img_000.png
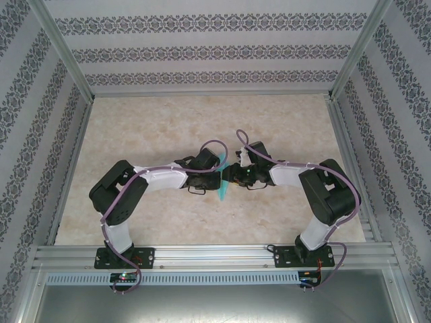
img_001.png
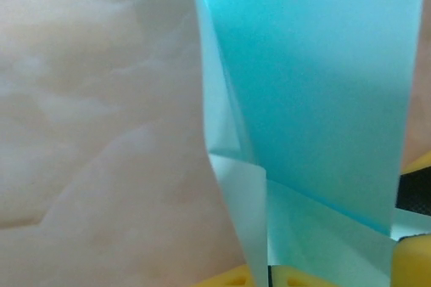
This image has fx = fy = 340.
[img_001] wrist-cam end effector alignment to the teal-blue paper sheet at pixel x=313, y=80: right: 0.013 m, up: 0.051 m
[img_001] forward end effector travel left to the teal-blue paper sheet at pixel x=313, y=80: 0.025 m
